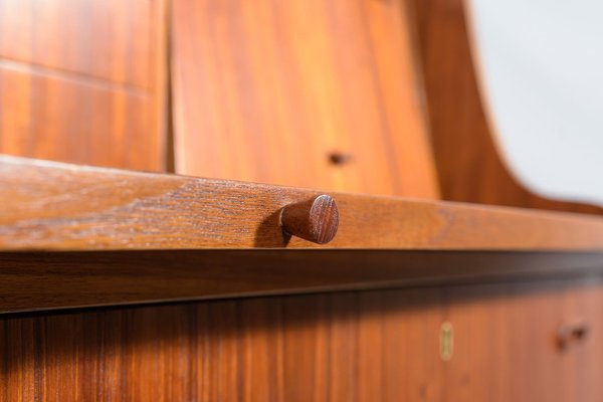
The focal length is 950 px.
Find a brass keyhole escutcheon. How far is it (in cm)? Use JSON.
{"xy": [446, 342], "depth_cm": 53.6}
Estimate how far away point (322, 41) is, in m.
0.61
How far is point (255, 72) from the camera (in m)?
0.55
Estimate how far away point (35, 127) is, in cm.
46.0
